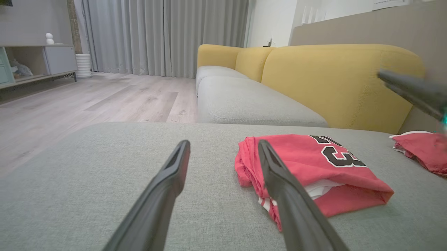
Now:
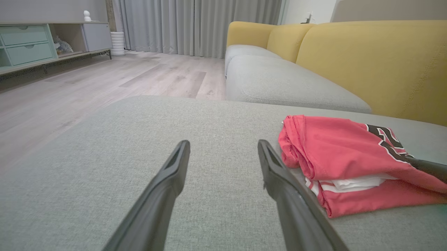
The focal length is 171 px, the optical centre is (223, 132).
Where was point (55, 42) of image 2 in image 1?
[12, 65]
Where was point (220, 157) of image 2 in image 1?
hidden
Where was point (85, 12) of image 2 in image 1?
[47, 34]
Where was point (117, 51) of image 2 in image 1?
[83, 73]
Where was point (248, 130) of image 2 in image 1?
[210, 152]
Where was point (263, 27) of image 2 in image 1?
[230, 49]
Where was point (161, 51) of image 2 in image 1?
[131, 72]
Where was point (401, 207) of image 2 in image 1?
[344, 214]
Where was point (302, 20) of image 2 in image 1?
[265, 43]
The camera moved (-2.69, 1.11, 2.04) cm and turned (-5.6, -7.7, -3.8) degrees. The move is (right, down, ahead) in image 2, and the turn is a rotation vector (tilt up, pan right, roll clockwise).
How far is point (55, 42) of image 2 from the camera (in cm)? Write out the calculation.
Same point in image 1: (12, 65)
Lens distortion: too large to triangulate
Depth ≈ 177.9 cm
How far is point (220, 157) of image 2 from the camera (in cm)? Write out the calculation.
Same point in image 1: hidden, so can't triangulate
Depth ≈ 24.6 cm
